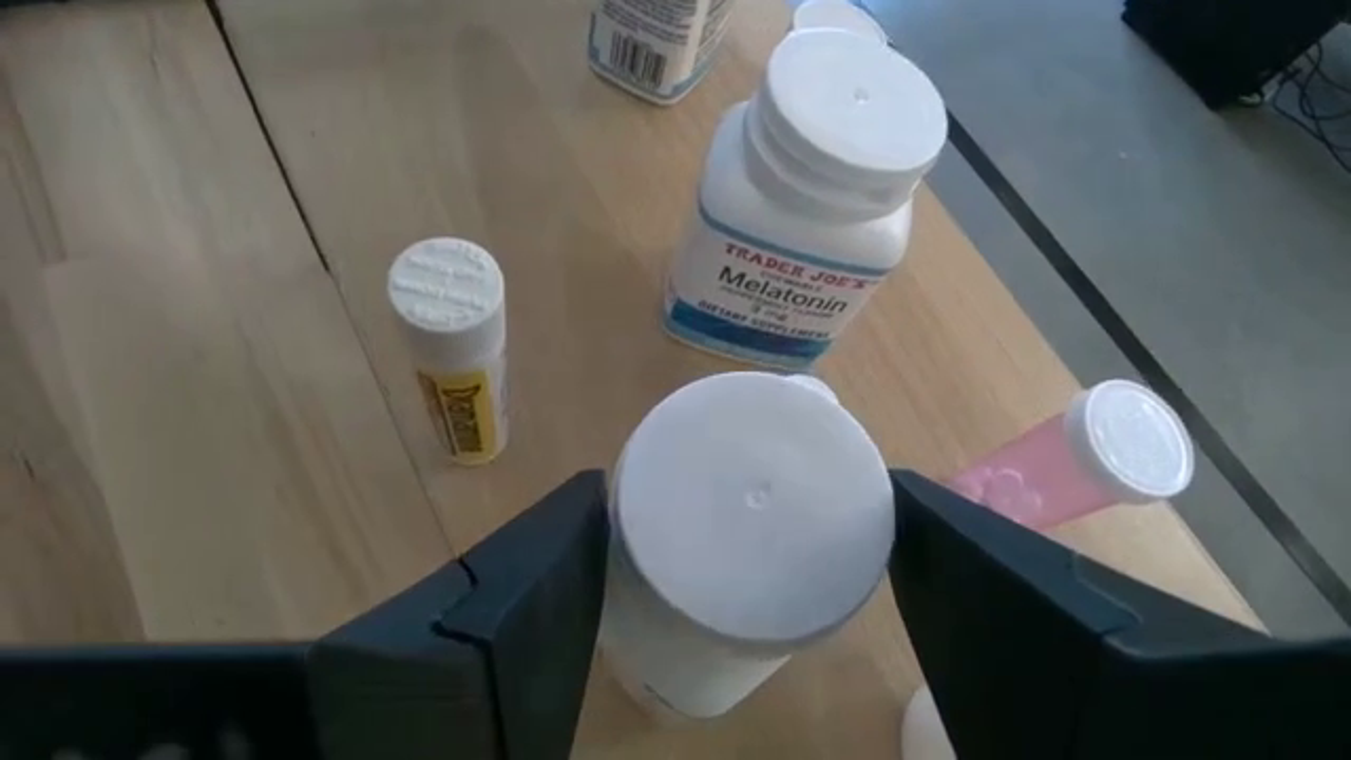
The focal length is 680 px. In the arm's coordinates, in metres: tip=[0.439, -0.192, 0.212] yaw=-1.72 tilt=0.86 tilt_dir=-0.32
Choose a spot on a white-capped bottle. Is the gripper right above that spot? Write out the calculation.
White-capped bottle: at (752, 526)
Spot straight below the gripper: (755, 497)
Error right in the picture ≈ -0.006 m
Error up in the picture ≈ -0.010 m
Picture right, in the arm's axes = (cos(yaw), sin(yaw)) = (cos(-1.72), sin(-1.72)) = (-0.149, -0.989)
Picture up, in the arm's axes = (-sin(yaw), cos(yaw)) = (0.989, -0.149)
Move = error right × picture right + error up × picture up = -0.006 × (-0.149, -0.989) + (-0.010) × (0.989, -0.149) = (-0.009, 0.007) m
Goal = tip + move = (0.439, -0.192) + (-0.009, 0.007) = (0.430, -0.185) m
Length of the move = √((-0.009)² + 0.007²) = 0.011 m
Lined up (within 0.02 m)? 0.011 < 0.02, so yes
